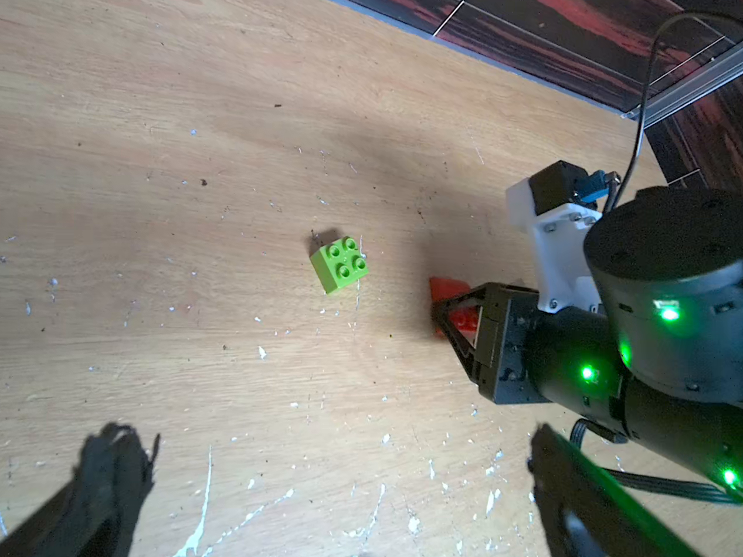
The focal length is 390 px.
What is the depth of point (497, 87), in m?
0.546
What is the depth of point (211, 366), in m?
0.251
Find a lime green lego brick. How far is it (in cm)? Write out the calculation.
Location: (339, 260)
Edges: (317, 274), (361, 253)
Size in pixels = √((361 − 317)² + (274 − 253)²) = 49 px
Physical size ≈ 3.7 cm
Distance from the camera = focal length × physical size ÷ size in pixels = 390 × 3.7 ÷ 49 = 29.4 cm
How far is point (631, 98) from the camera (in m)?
0.729
